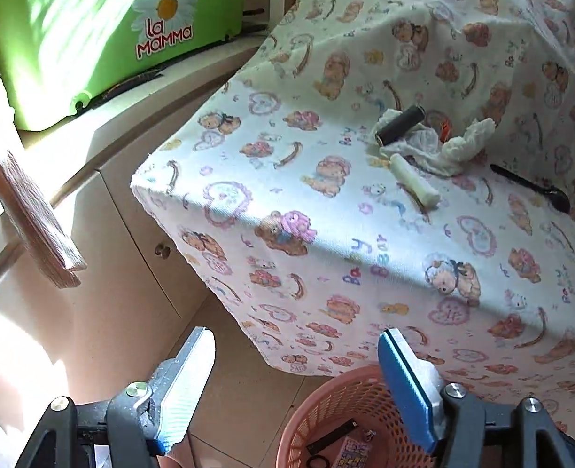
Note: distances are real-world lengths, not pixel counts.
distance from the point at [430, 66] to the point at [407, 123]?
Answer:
8.5cm
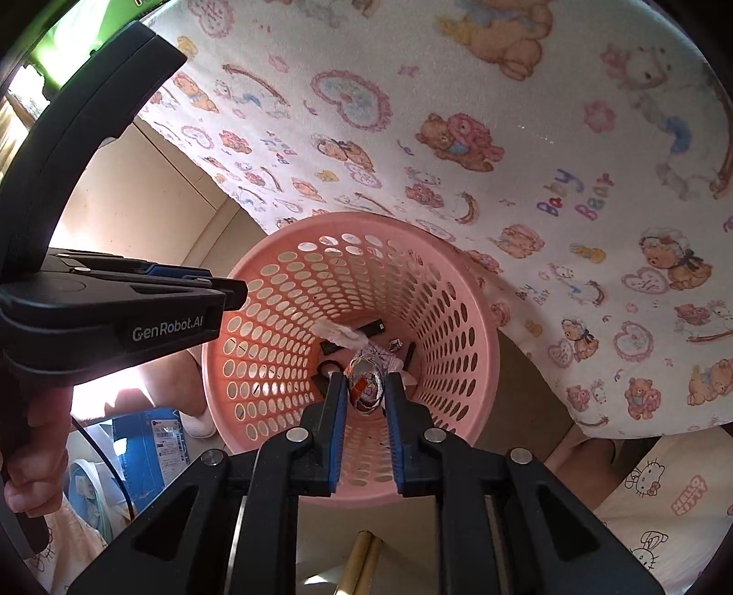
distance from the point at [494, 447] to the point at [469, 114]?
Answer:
42.5cm
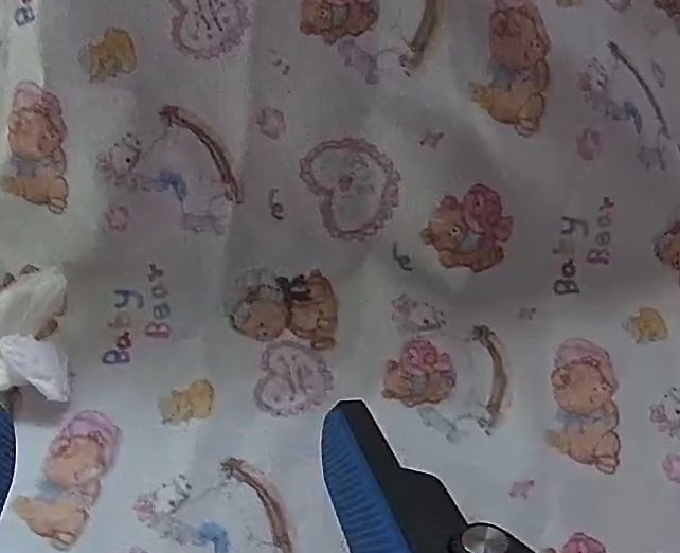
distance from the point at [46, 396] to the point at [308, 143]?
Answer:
12.6cm
